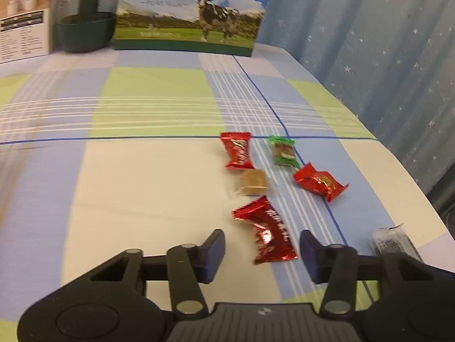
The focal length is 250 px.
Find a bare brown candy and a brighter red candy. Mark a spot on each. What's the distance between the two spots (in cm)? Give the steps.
Bare brown candy: pixel (253, 183), depth ≈ 21.1 cm
Brighter red candy: pixel (319, 181), depth ≈ 23.0 cm
Gap across the image ≈ 6.0 cm
Depth gap = 23.0 - 21.1 = 1.9 cm
Distance = √(gap across the image² + depth gap²) = √(6.0² + 1.9²) = 6.3 cm
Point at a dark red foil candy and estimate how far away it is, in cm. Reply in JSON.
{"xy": [268, 233], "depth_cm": 17.3}
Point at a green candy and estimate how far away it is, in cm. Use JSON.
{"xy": [282, 151], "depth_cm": 25.3}
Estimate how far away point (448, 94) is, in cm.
72.2
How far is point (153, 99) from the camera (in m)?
0.275
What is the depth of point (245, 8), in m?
0.396
